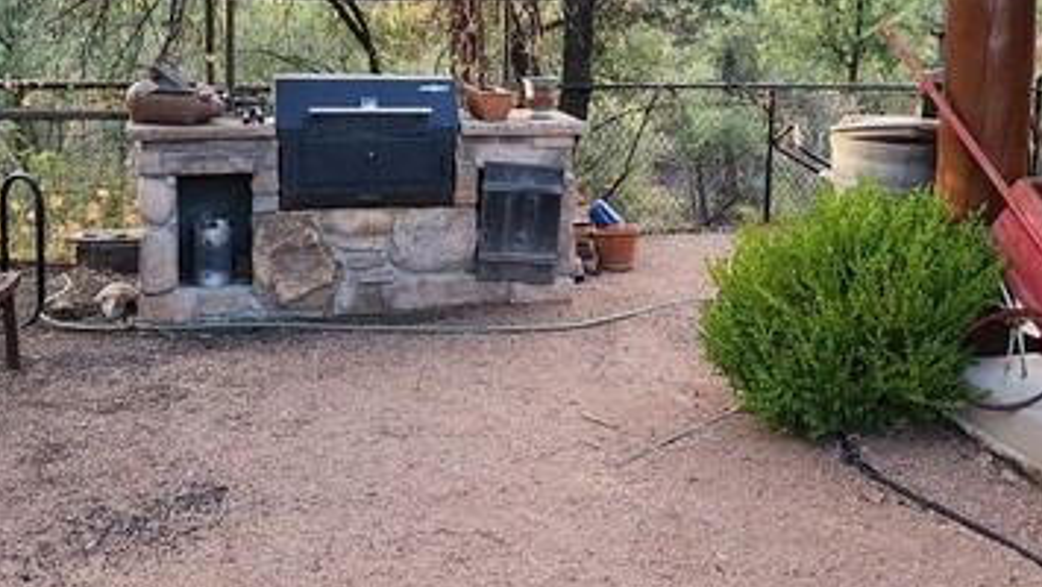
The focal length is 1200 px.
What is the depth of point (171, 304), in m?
4.484
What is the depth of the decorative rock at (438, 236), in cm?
478.5
